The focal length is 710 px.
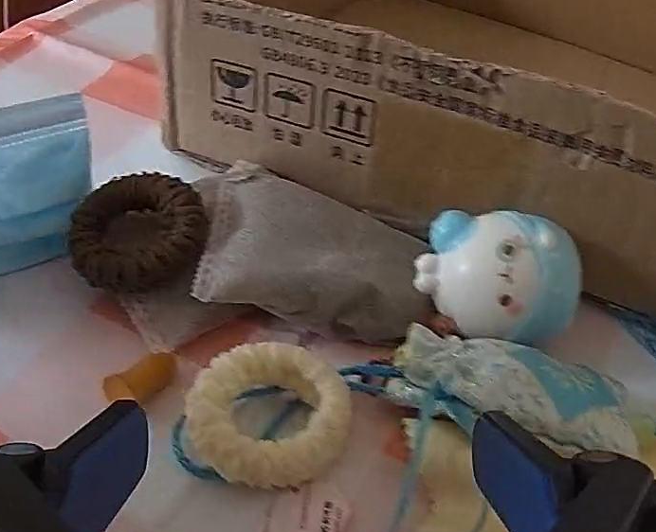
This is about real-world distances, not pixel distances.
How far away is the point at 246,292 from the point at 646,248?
13.6 centimetres

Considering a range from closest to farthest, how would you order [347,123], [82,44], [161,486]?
[161,486] < [347,123] < [82,44]

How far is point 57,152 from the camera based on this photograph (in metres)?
0.234

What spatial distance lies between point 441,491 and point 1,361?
141 millimetres

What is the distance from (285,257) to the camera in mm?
222

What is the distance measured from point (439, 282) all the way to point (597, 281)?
6.8cm

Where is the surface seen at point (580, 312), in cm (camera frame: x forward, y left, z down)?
(25.1, -9.4, 1.8)

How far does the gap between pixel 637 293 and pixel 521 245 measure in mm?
63

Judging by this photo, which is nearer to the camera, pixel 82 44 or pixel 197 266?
pixel 197 266

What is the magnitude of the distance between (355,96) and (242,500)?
0.466 ft

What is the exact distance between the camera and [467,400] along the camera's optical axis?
0.616ft

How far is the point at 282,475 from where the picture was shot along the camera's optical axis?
0.182 meters

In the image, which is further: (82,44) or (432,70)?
(82,44)

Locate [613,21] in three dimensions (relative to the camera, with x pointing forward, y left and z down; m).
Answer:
(0.412, -0.185, -0.157)

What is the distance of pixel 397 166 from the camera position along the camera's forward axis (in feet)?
0.838

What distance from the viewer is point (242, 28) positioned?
0.249m

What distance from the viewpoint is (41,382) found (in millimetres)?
205

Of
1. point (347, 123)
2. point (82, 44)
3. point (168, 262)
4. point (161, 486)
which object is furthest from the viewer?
point (82, 44)

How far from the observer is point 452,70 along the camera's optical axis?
0.225m

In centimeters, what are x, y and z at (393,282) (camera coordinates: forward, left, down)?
(22.5, -2.1, 0.5)

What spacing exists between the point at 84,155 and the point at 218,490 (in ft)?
0.422

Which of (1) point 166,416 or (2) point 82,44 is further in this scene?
(2) point 82,44

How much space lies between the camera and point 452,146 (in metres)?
0.241
